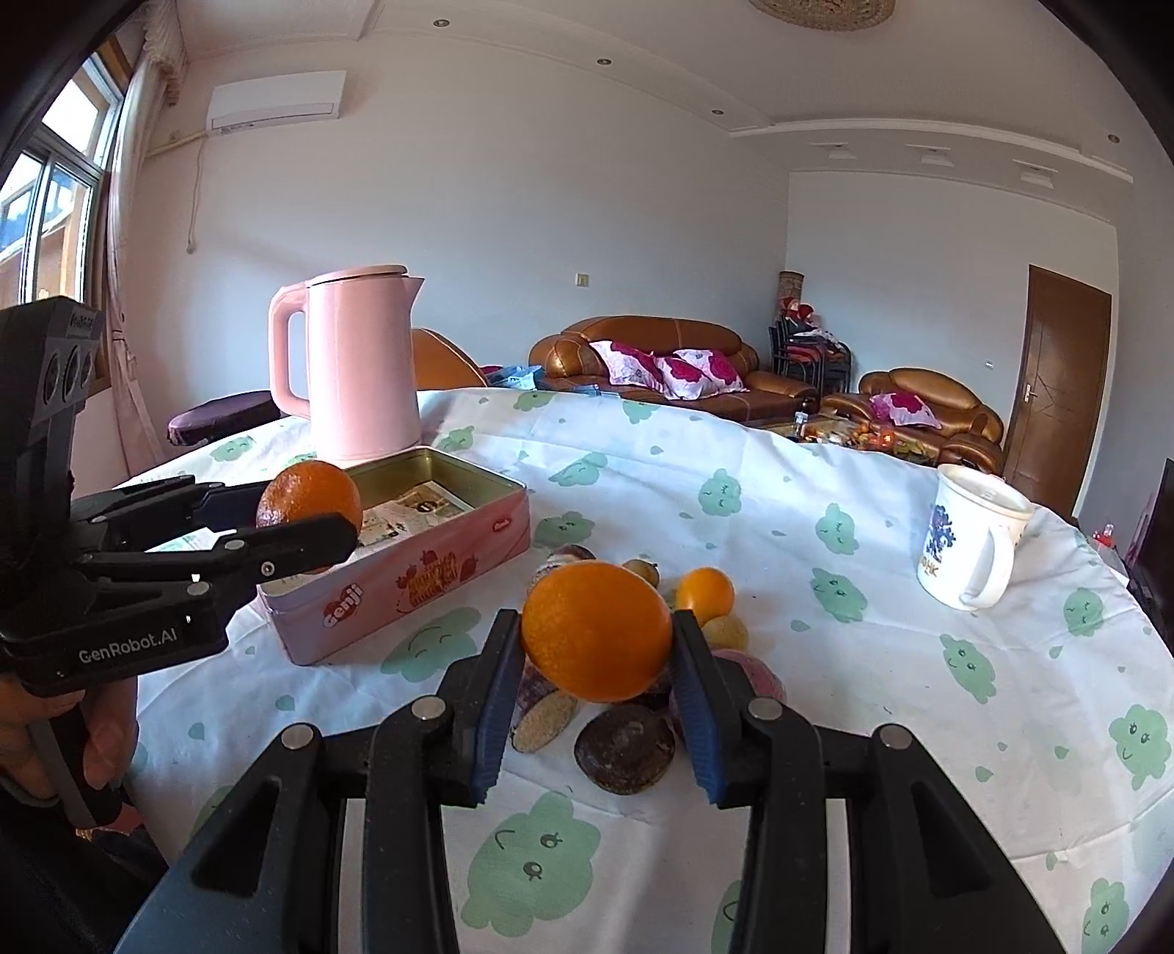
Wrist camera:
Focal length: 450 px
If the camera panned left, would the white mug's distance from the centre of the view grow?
Yes.
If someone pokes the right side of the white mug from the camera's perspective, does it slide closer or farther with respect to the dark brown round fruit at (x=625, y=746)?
Closer.
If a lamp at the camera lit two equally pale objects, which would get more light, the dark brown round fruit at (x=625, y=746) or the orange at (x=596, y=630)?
The orange.
